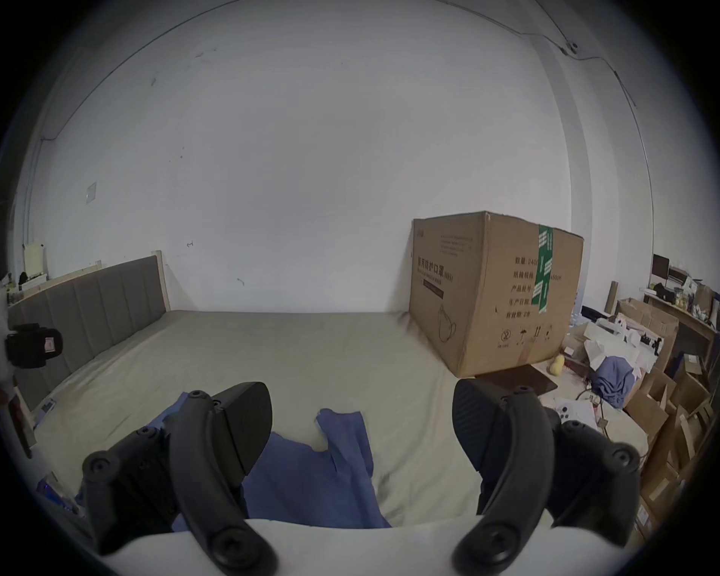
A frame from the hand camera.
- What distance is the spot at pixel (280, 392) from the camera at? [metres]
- Its depth is about 0.517 metres.
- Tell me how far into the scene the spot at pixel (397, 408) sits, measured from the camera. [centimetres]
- About 47.9 centimetres.
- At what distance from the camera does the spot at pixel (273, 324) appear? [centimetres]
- Around 93.7 centimetres.
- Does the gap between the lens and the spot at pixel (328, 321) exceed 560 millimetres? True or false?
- True
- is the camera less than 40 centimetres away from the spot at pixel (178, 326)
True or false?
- False
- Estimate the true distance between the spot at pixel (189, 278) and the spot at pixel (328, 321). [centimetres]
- Around 89.2 centimetres, point to point.
